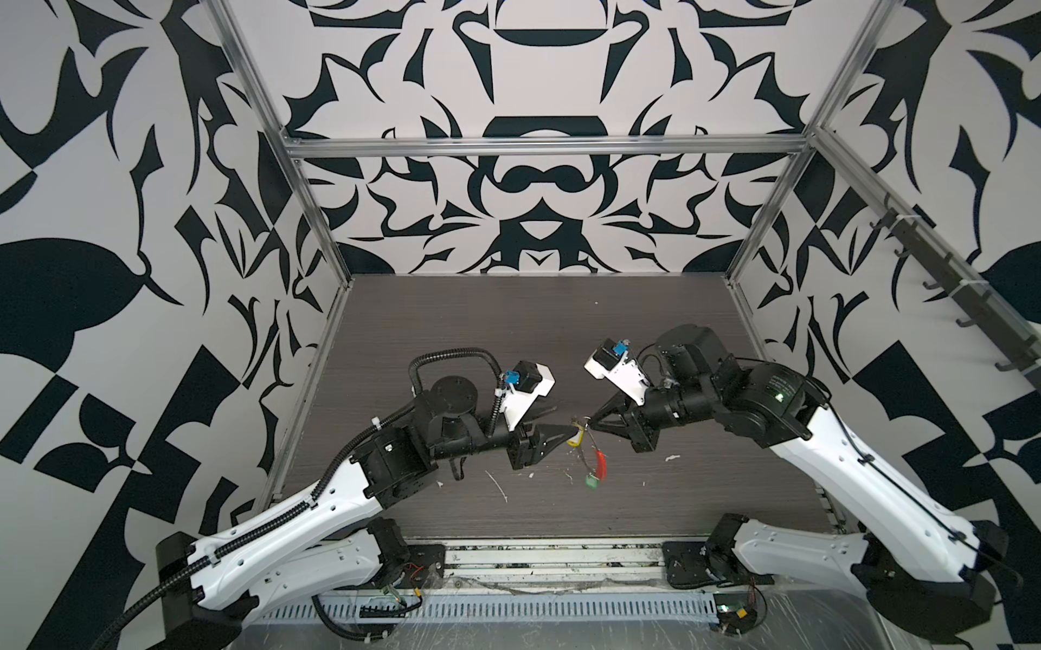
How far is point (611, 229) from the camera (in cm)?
117.1
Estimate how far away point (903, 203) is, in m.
0.720
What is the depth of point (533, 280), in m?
1.248
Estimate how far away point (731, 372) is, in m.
0.483
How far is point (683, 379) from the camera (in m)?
0.496
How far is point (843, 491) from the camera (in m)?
0.421
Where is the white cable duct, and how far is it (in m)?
(663, 602), 0.717 m
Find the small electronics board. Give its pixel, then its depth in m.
(733, 619), 0.709 m
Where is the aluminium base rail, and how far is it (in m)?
(473, 567), 0.762 m
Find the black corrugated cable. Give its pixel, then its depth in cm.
(317, 605), 71.0 cm
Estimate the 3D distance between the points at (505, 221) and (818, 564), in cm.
93.7
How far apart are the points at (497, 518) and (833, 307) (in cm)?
83.0
